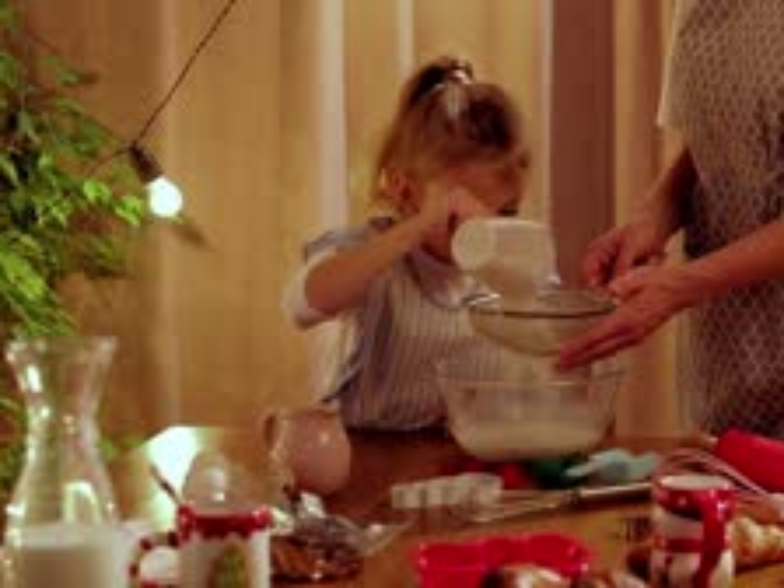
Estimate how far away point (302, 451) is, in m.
2.146
